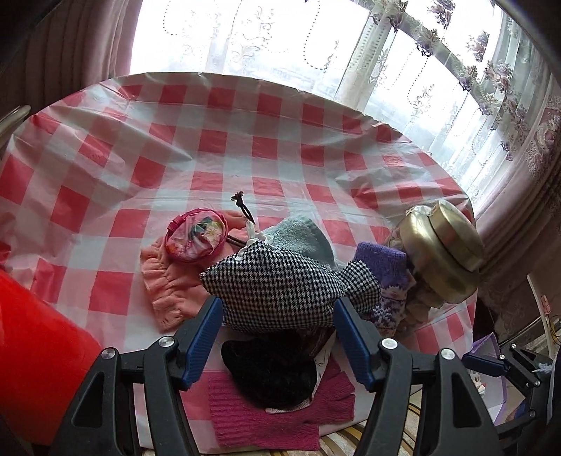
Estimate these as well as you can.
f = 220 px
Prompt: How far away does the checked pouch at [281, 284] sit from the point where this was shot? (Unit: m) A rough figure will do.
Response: Roughly 0.18 m

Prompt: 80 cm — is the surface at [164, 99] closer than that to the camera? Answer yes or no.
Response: Yes

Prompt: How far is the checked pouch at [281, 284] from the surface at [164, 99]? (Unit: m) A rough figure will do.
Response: Roughly 0.46 m

